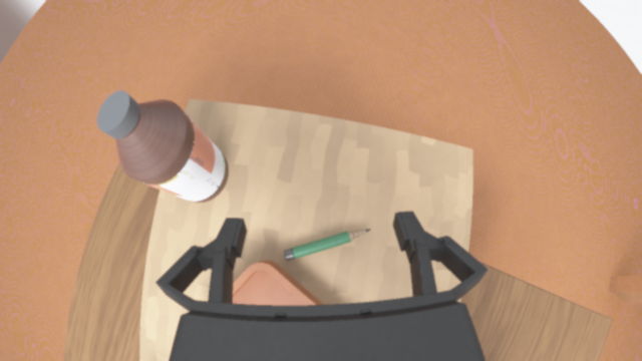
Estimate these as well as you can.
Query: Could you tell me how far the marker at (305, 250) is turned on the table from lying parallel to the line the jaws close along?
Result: Approximately 15°
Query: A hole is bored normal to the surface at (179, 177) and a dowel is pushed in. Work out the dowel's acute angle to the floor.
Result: Approximately 0°
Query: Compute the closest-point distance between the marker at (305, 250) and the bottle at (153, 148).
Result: Approximately 10 cm
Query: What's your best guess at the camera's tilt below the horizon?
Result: Approximately 77°
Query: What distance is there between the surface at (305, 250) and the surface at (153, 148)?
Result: Approximately 17 cm
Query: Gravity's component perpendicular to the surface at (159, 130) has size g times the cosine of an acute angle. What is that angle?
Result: Approximately 56°
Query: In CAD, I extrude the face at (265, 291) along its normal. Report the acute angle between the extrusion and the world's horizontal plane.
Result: Approximately 90°
